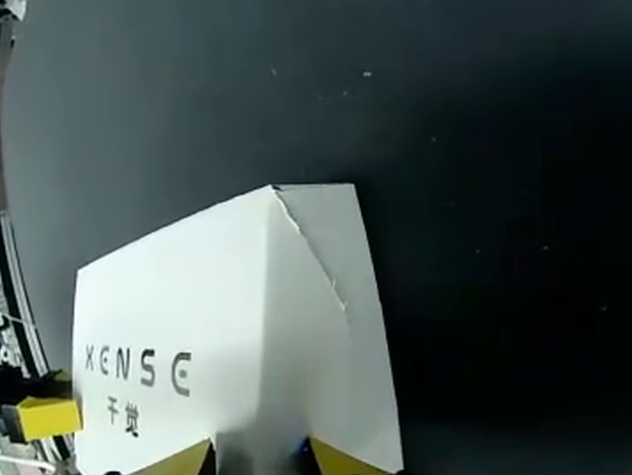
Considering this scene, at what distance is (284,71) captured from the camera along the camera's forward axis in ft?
0.499

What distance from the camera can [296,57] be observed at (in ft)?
0.483

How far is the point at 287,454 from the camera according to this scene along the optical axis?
0.303 ft

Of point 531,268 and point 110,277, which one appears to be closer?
point 531,268

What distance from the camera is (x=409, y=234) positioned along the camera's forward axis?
0.129 meters

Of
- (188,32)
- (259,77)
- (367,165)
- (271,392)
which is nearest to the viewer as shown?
(271,392)

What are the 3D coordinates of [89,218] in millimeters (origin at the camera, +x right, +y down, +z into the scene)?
(-200, -25, 292)

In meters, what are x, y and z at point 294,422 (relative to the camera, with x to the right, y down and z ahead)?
(-0.005, 0.052, 0.096)

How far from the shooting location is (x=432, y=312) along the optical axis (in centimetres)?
12.6

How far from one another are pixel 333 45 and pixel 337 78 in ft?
0.050

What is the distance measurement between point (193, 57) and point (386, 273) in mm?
154

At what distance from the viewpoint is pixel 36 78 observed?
379 millimetres

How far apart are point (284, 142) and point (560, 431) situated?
0.511ft

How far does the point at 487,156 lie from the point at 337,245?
58 millimetres

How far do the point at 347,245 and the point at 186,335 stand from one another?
0.204 feet

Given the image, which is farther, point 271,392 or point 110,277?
point 110,277

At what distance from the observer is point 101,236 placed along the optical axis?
279 mm

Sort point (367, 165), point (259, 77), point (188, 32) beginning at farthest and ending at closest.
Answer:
point (188, 32)
point (259, 77)
point (367, 165)

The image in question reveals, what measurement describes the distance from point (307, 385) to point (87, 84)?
0.319m

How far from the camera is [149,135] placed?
217 millimetres

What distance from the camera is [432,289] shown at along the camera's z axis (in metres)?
0.126

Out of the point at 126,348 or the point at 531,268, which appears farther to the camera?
the point at 126,348

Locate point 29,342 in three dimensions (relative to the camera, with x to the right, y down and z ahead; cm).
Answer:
(-98.8, 32.2, 97.4)
